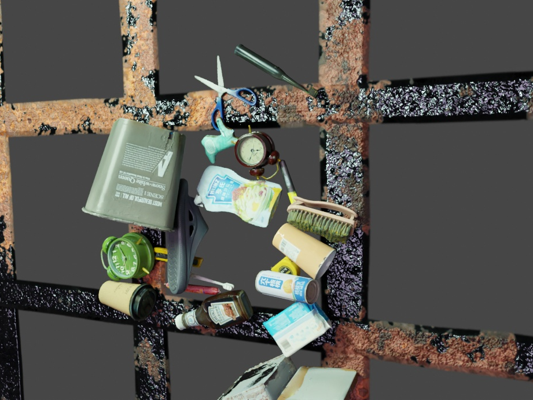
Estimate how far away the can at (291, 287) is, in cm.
113.8
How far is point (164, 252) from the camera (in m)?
1.295
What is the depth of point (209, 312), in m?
1.240
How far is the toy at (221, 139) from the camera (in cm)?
121.5
